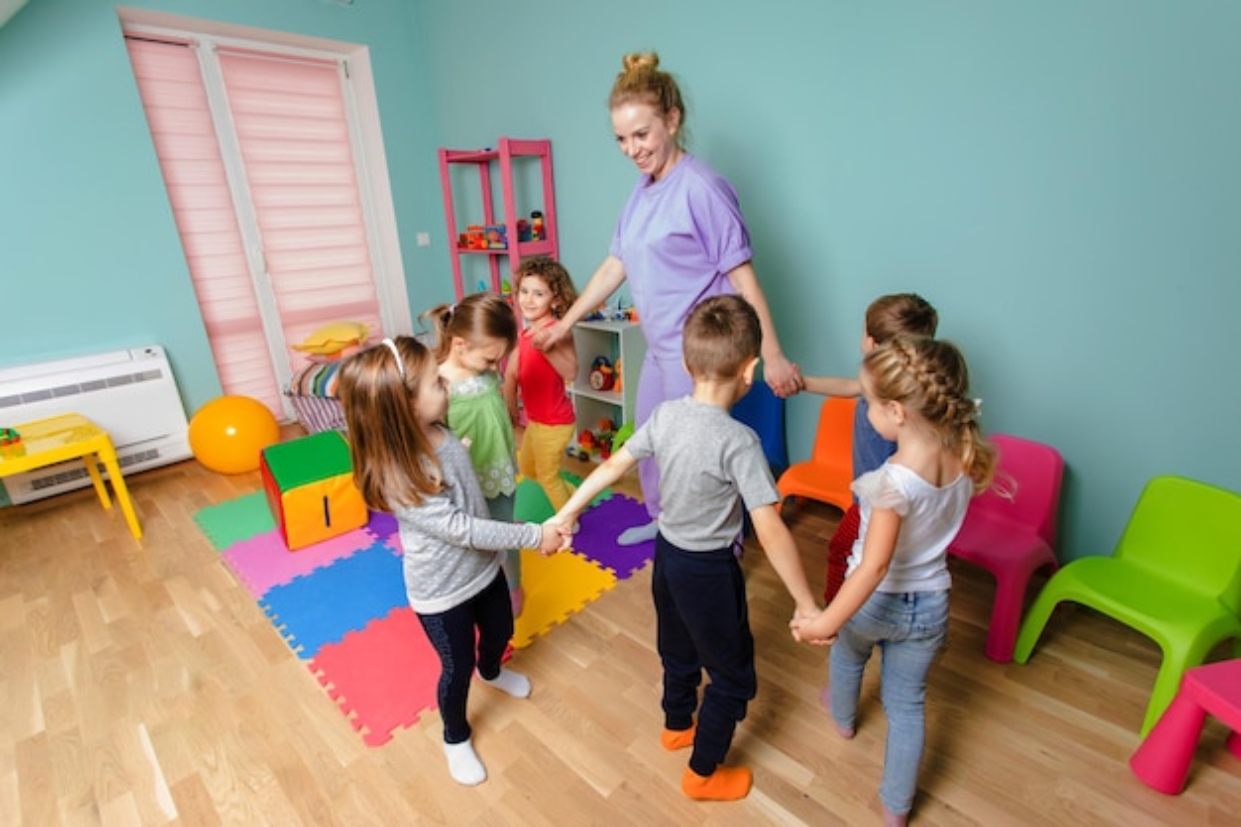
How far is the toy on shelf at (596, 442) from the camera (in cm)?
317.2
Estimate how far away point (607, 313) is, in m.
3.06
